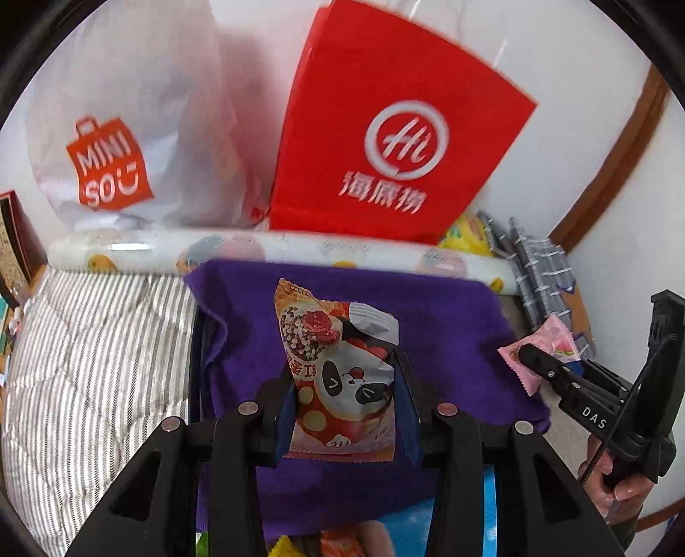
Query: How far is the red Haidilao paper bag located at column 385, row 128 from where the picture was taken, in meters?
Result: around 0.208 meters
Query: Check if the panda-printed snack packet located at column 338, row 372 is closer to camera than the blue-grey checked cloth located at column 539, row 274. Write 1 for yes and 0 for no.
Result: 1
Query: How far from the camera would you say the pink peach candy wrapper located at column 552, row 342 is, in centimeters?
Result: around 17.9 centimeters
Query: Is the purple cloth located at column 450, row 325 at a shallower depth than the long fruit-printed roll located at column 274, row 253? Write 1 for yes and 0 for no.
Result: 0
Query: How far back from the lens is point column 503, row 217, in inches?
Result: around 18.6 inches
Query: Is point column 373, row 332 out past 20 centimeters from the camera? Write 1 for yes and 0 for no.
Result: 0
